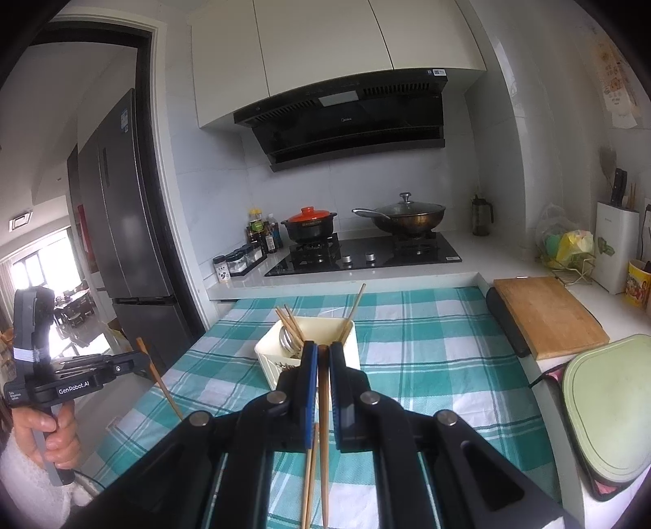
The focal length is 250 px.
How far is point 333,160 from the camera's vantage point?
1193 millimetres

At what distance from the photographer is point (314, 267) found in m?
0.986

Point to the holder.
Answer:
(276,354)

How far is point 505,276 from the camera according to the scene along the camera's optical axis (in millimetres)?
595

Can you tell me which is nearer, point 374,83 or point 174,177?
point 374,83

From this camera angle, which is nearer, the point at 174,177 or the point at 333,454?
the point at 333,454

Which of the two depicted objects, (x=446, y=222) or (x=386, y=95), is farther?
(x=446, y=222)

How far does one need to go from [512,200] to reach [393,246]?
53.7 cm

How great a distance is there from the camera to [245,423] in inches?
2.49

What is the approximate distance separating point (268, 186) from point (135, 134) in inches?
31.65

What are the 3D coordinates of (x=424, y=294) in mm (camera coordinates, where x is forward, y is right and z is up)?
(715, 314, -40)

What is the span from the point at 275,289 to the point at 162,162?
67.1 centimetres

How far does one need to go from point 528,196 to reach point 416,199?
24.57 inches

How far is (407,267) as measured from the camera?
810 millimetres

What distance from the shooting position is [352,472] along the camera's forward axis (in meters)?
0.287

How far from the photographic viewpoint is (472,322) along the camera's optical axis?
546 mm

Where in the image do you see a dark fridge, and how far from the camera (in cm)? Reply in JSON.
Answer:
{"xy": [134, 244], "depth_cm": 95.5}

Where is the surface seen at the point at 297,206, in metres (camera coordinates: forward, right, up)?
(1.343, -0.133, 0.414)

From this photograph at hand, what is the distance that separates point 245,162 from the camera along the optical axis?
1.294 meters
